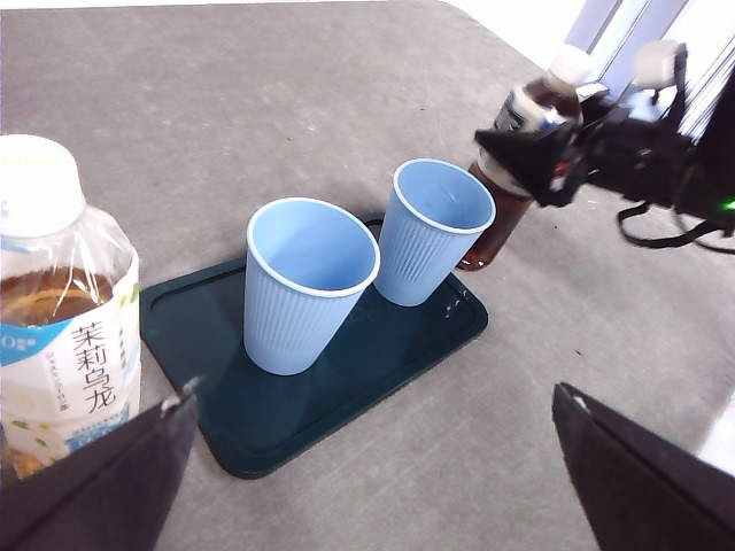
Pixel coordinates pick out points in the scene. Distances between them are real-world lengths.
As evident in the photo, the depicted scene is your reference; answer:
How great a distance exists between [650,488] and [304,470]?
0.290 m

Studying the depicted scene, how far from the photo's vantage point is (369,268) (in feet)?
1.094

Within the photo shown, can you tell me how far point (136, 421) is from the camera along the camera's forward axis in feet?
0.341

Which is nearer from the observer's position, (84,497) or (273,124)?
(84,497)

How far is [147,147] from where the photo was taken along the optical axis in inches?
19.86

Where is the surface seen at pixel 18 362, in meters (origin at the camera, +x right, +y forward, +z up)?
(-0.126, 0.185, -0.030)

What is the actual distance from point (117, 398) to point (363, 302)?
24.6 cm

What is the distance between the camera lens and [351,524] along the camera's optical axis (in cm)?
33.0

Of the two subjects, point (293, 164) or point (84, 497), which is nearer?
point (84, 497)

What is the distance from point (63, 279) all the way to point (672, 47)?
1.326 ft

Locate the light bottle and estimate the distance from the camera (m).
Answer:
[56, 310], 0.178 m

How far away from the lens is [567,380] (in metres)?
0.471

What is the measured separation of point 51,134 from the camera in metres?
0.473

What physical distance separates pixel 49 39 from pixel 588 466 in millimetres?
680

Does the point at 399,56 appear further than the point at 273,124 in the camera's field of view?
Yes

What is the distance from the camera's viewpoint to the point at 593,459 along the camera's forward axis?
10.1 cm

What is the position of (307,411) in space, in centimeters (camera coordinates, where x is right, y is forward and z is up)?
(-4.9, 36.9, -9.5)

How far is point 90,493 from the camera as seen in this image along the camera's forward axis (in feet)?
0.276
